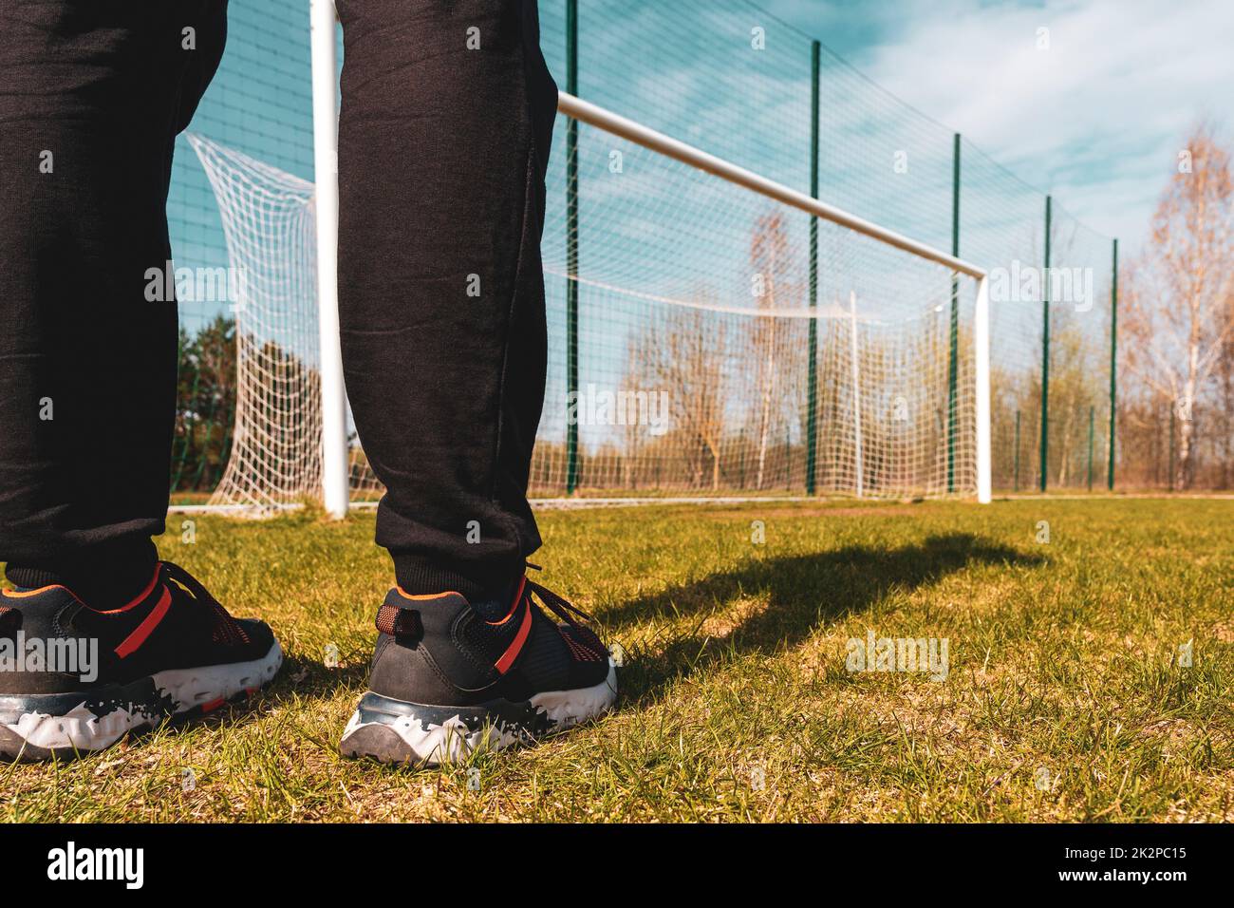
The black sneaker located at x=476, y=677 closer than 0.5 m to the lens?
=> No
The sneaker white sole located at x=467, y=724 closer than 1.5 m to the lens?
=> Yes
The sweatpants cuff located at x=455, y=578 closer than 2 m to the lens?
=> Yes
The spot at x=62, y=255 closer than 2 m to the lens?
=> Yes
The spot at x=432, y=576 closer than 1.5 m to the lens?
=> Yes
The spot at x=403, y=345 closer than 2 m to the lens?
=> Yes
